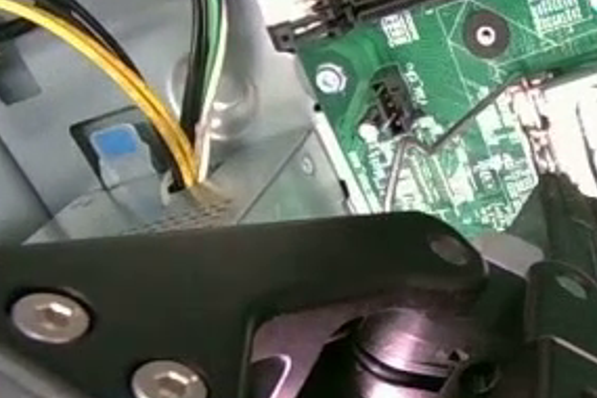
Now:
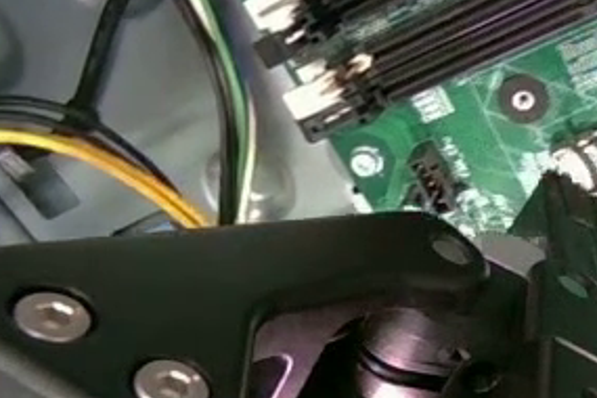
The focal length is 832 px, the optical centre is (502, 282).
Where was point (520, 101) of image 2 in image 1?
[483, 36]
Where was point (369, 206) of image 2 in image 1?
[329, 127]
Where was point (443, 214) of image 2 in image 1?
[398, 140]
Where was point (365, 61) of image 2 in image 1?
out of view
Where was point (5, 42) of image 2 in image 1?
out of view
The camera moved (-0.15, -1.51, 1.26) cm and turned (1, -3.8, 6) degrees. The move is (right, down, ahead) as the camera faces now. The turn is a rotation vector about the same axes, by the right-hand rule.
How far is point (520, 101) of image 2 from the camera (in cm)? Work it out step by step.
Same point in image 1: (483, 36)
Lens distortion: small
Corrected for the turn = (483, 36) rotated by (-1, 3.8, -6) degrees = (513, 52)
Shift in y = 52 − 101 = -49 px
Pixels from centre = 52 − 282 = -230 px
Depth = (focal length × move down − pixels from centre × move ahead) / shift = (832 × (-1.51) − (-230) × 1.26) / (-49) = (-1256.32 − (-289.8)) / (-49) = -966.52 / (-49) = 19.7 cm
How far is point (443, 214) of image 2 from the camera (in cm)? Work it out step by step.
Same point in image 1: (398, 140)
Lens distortion: small
Corrected for the turn = (398, 140) rotated by (-1, 3.8, -6) degrees = (440, 164)
Shift in y = 164 − 214 = -50 px
Pixels from centre = 164 − 282 = -118 px
Depth = (focal length × move down − pixels from centre × move ahead) / shift = (832 × (-1.51) − (-118) × 1.26) / (-50) = (-1256.32 − (-148.68)) / (-50) = -1107.64 / (-50) = 22.2 cm
